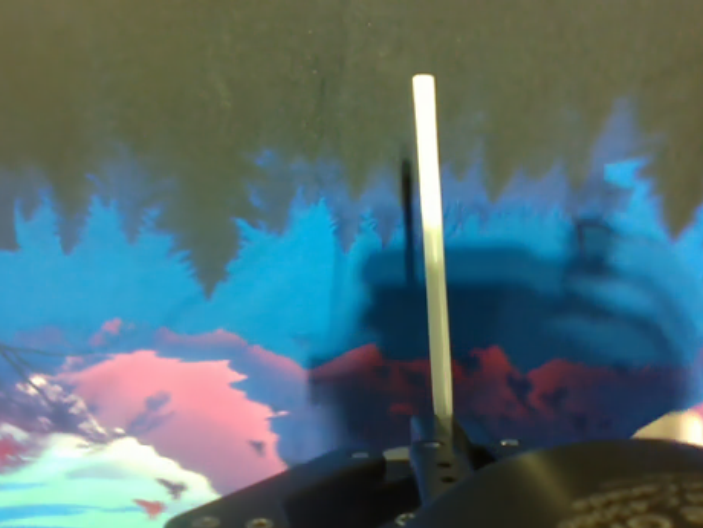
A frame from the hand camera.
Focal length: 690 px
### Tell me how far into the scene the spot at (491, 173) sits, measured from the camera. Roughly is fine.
41 centimeters from the camera.

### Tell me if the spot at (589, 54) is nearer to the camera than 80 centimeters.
Yes

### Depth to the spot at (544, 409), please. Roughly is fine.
I'd estimate 44 centimeters.

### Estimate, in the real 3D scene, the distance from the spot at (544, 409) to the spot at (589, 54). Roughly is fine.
They're about 21 centimeters apart.

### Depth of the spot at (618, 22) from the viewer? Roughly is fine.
I'd estimate 40 centimeters.

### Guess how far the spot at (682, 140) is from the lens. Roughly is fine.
It's roughly 41 centimeters from the lens.

